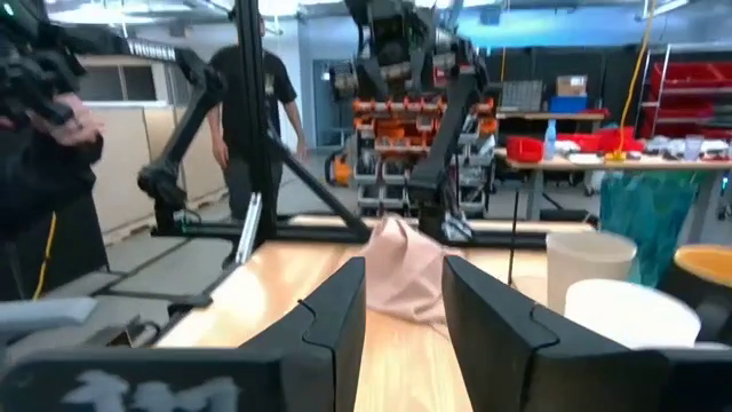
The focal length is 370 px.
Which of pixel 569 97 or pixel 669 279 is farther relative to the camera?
pixel 569 97

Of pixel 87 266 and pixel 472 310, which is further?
pixel 87 266

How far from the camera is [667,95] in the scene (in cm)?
346.2

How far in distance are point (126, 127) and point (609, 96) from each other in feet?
14.967

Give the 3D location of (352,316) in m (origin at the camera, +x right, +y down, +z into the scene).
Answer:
(-0.003, 0.022, 0.075)

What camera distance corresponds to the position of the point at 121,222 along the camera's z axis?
10.367 ft

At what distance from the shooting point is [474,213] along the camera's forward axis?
2.331m

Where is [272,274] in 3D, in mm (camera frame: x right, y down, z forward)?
(-168, 119, 655)

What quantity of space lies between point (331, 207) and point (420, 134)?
1.684 metres

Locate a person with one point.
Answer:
[225, 109]

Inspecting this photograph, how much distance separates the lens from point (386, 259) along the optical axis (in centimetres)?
54.8

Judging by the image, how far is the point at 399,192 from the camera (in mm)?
2394

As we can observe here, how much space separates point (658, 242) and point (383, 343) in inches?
12.71

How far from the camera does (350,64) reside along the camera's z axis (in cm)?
51.4

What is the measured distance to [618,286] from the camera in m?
0.309

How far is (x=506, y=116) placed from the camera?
3519 millimetres

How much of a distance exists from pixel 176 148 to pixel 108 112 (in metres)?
2.843

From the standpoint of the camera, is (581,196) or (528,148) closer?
(528,148)
